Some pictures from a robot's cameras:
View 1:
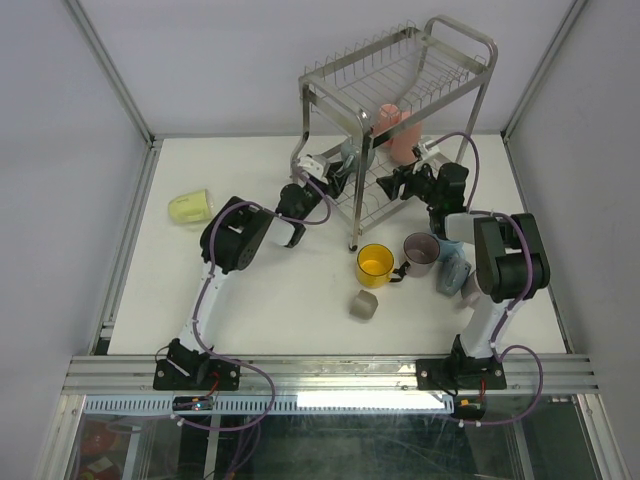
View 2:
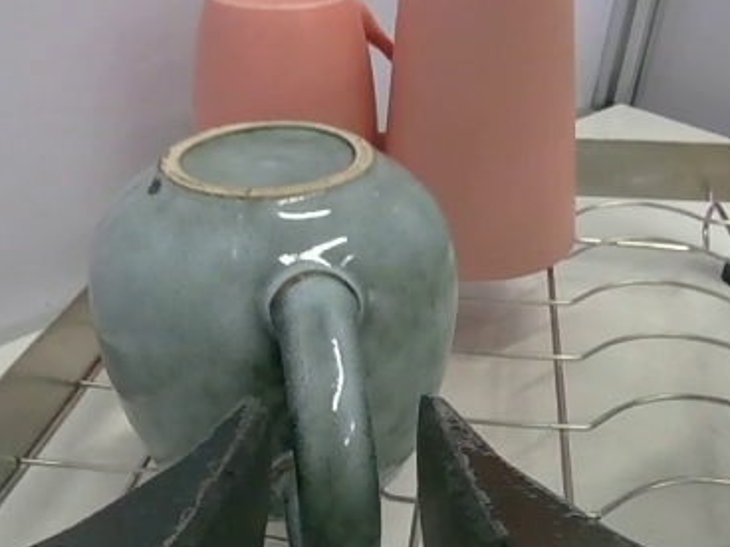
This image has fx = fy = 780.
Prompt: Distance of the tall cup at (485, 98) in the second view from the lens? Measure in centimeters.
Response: About 29.2 cm.

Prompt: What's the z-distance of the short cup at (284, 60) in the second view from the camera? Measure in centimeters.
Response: About 28.9 cm.

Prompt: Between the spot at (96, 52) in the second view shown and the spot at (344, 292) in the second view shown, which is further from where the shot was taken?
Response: The spot at (96, 52) in the second view shown.

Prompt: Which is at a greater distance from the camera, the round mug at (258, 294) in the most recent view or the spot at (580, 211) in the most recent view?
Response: The spot at (580, 211) in the most recent view.

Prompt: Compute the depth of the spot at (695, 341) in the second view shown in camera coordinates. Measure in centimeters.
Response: About 36.4 cm.

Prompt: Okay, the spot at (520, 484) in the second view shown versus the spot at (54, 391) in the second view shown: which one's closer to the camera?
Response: The spot at (520, 484) in the second view shown.

